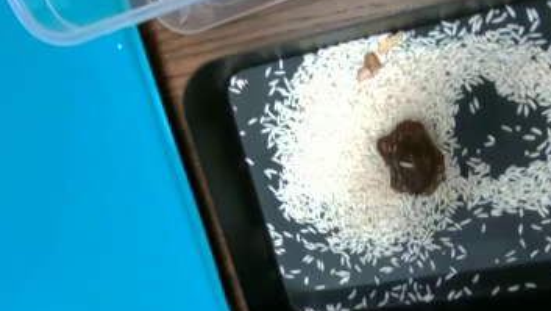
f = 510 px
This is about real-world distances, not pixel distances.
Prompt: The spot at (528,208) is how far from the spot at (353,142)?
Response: My estimate is 10.7 centimetres.

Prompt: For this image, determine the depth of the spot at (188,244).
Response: Roughly 34.1 centimetres.

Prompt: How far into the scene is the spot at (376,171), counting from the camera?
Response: The spot at (376,171) sits about 28.6 centimetres away.

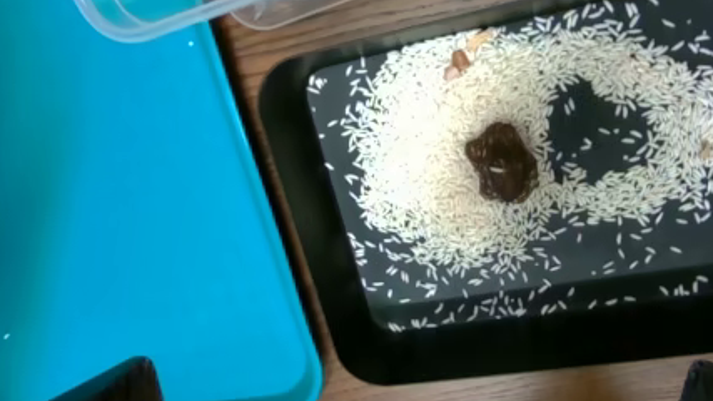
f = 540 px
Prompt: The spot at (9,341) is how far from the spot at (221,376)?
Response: My estimate is 16.7 centimetres.

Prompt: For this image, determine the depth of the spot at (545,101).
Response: Roughly 26.7 centimetres.

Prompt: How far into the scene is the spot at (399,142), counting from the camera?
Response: The spot at (399,142) sits about 29.3 centimetres away.

